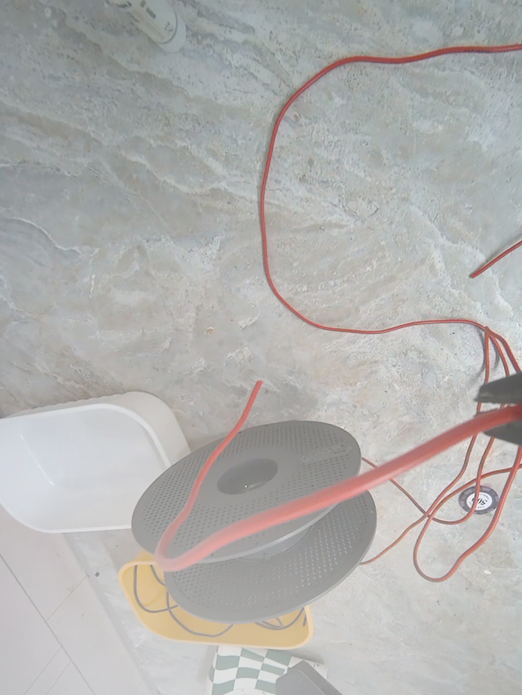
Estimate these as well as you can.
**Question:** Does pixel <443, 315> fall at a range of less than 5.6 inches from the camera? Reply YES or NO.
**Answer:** NO

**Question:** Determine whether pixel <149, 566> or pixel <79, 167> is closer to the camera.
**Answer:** Pixel <79, 167> is closest.

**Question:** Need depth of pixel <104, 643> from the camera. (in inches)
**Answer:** Looks like 24 inches.

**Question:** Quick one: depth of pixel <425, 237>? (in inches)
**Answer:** About 13 inches.

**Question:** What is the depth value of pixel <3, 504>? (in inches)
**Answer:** 18 inches.

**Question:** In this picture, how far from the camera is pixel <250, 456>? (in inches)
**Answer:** Roughly 12 inches.

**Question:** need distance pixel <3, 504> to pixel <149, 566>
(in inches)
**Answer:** Roughly 8 inches in a straight line.

